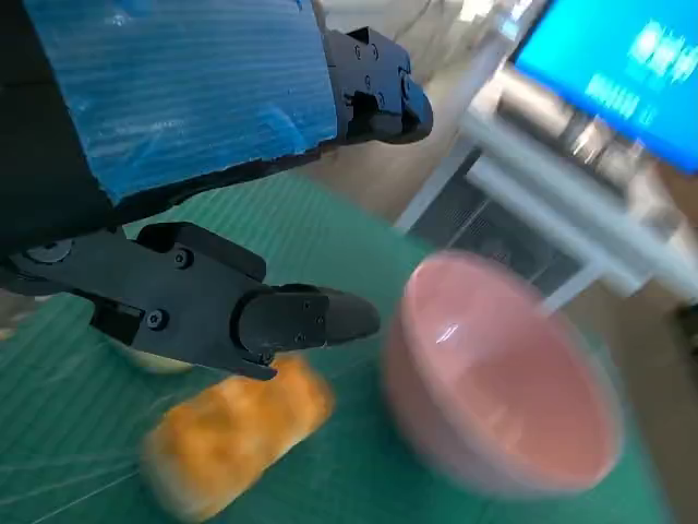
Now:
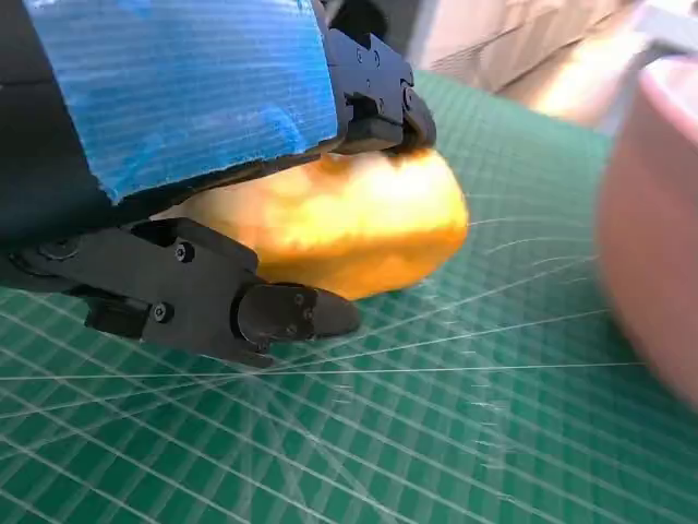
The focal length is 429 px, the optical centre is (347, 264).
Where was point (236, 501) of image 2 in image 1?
out of view
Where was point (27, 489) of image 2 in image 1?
out of view
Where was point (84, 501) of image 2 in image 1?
out of view
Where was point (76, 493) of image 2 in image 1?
out of view
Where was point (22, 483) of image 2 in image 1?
out of view
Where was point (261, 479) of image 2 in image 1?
out of view
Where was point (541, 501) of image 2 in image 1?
out of view
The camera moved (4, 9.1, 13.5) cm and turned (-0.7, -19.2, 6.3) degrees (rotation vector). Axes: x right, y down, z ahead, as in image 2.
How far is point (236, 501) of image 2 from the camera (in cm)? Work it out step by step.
Same point in image 1: out of view, so can't triangulate
Estimated depth ≈ 11.9 cm
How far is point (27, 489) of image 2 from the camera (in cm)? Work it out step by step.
Same point in image 1: out of view, so can't triangulate
Estimated depth ≈ 11.1 cm
